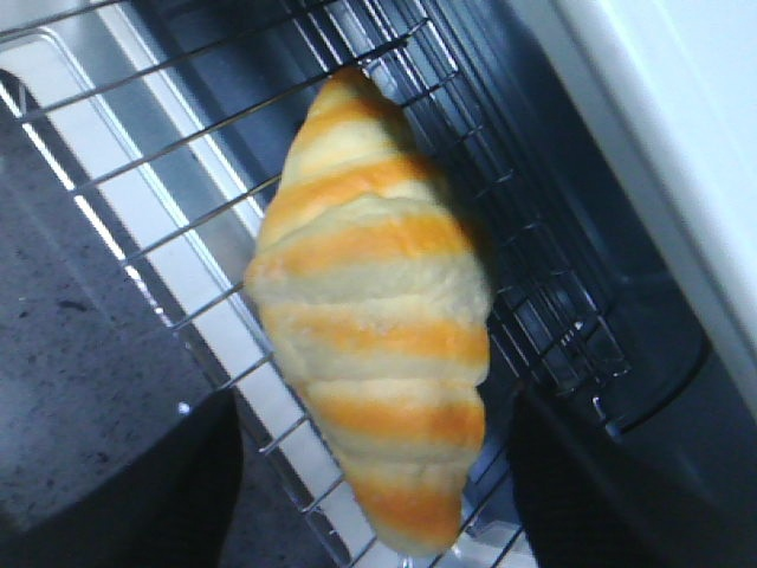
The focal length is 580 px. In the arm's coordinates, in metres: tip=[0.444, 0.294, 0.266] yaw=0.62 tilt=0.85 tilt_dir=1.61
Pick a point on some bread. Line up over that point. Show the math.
Bread: pixel (367, 281)
Spot straight below the gripper: (224, 448)
Error right in the image ≈ 0.006 m
Error up in the image ≈ 0.038 m
Image right, in the arm's axes = (cos(yaw), sin(yaw)) = (cos(0.62), sin(0.62)) = (0.814, 0.581)
Image up, in the arm's axes = (-sin(yaw), cos(yaw)) = (-0.581, 0.814)
Move = error right × image right + error up × image up = 0.006 × (0.814, 0.581) + 0.038 × (-0.581, 0.814) = (-0.017, 0.034) m
New position = tip + move = (0.444, 0.294) + (-0.017, 0.034) = (0.427, 0.328) m
Length of the move = √((-0.017)² + 0.034²) = 0.038 m
Lined up before moving (within 0.02 m)? 0.038 ≥ 0.02, so no
